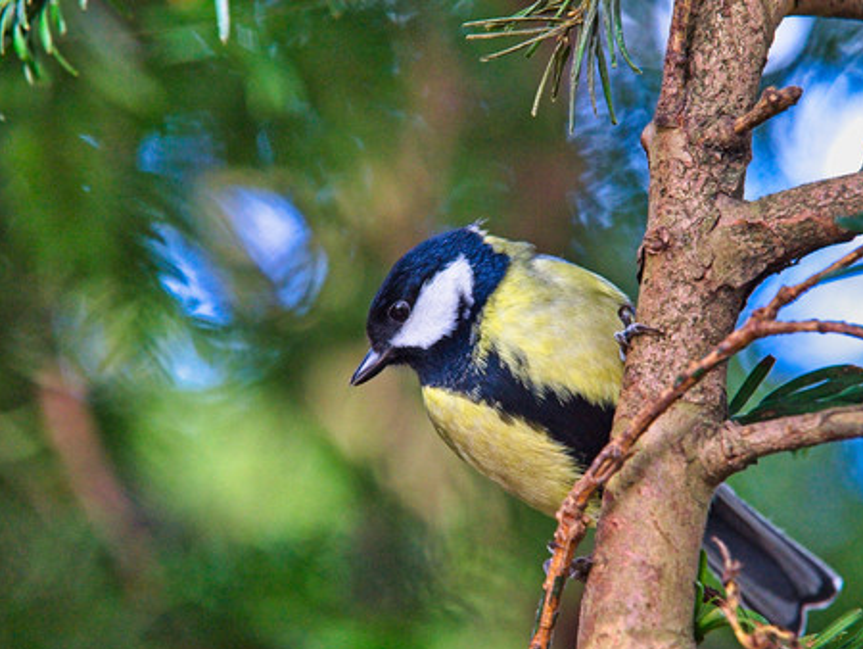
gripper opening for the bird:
0.053 m
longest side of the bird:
0.127 m
